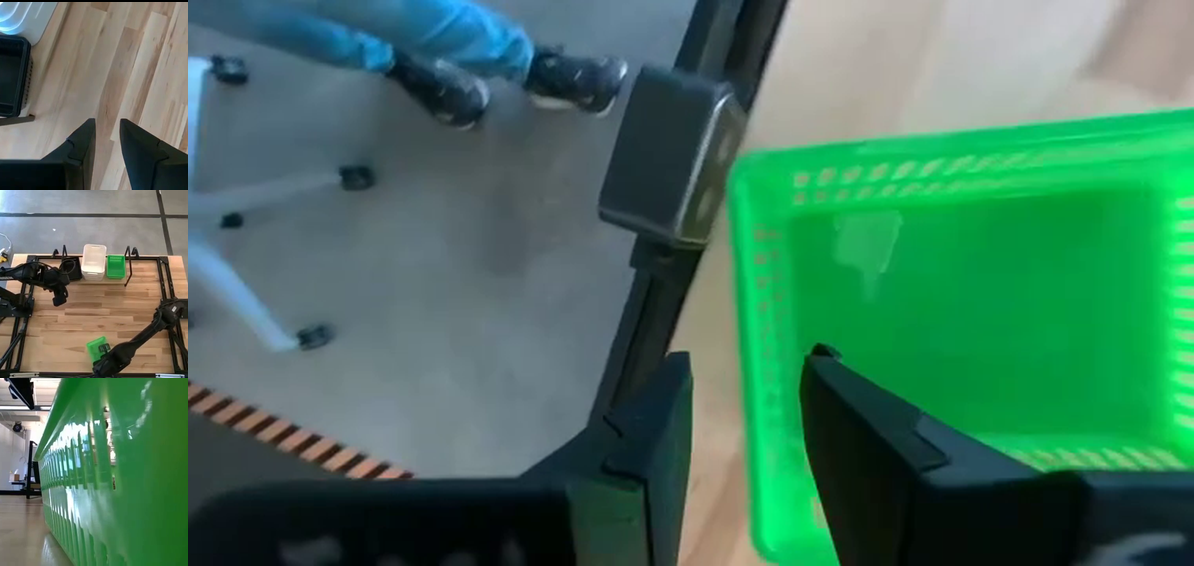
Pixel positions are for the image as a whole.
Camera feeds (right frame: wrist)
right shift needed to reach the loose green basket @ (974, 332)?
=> Yes.
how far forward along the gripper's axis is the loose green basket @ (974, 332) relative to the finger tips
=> About 0.065 meters.
